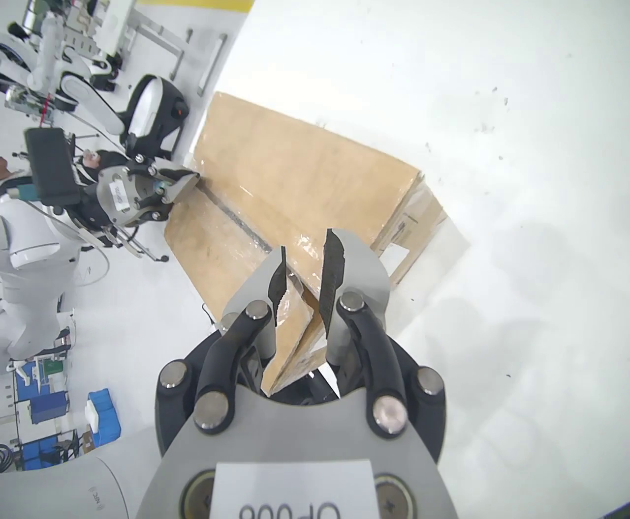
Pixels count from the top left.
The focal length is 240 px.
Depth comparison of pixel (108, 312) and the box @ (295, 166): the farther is pixel (108, 312).
